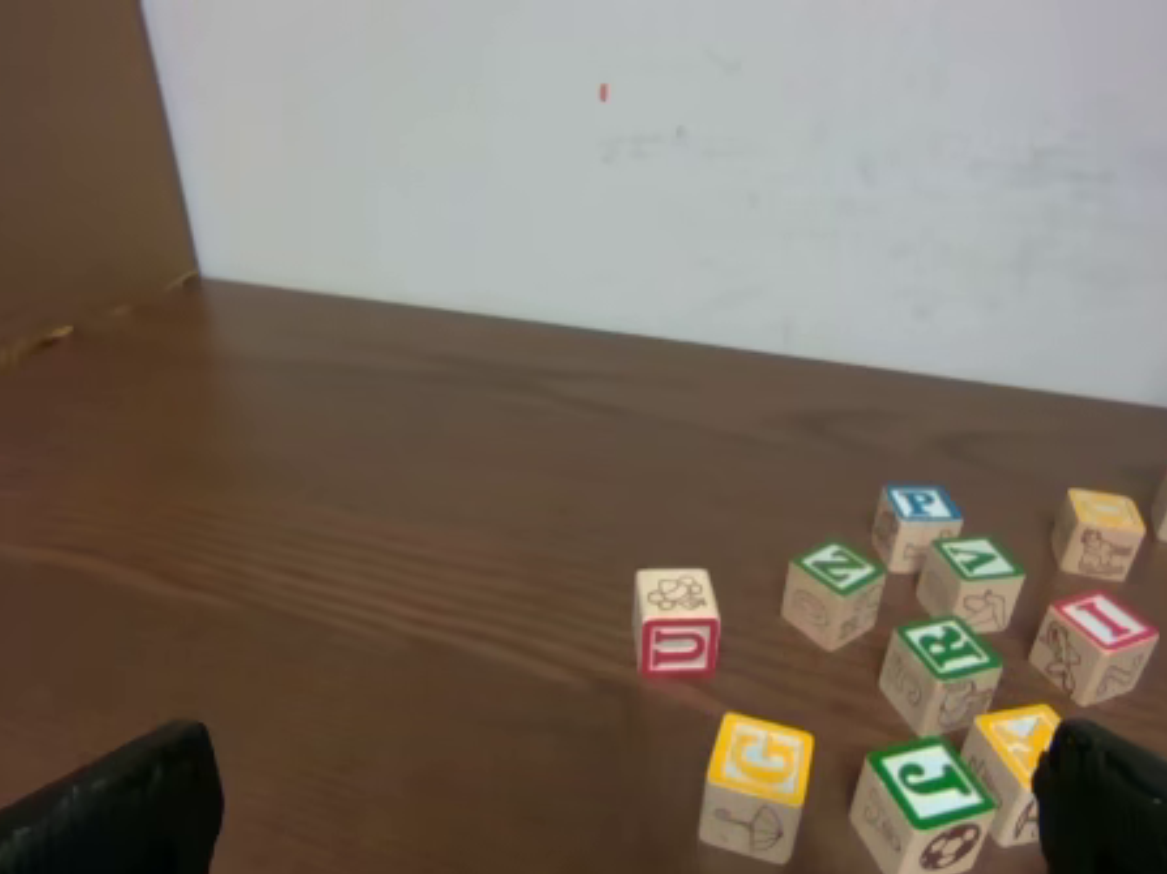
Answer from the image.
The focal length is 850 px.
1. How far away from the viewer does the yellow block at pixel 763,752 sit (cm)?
About 26.6 centimeters from the camera.
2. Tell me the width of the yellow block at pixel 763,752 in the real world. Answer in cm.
Just about 2.9 centimeters.
